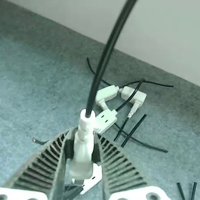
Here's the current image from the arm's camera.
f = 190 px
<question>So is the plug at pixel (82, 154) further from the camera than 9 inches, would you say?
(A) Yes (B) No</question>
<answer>(B) No</answer>
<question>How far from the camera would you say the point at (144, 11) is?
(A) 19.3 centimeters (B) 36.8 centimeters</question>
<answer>(B) 36.8 centimeters</answer>
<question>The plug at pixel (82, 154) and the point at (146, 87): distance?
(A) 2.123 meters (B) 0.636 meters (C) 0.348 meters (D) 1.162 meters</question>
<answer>(C) 0.348 meters</answer>
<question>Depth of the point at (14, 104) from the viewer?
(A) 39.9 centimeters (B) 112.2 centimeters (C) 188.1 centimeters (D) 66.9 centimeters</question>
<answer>(A) 39.9 centimeters</answer>
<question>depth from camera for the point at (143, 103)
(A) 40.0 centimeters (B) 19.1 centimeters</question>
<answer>(A) 40.0 centimeters</answer>
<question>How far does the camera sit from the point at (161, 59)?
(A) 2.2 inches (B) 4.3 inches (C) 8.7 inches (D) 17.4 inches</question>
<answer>(D) 17.4 inches</answer>
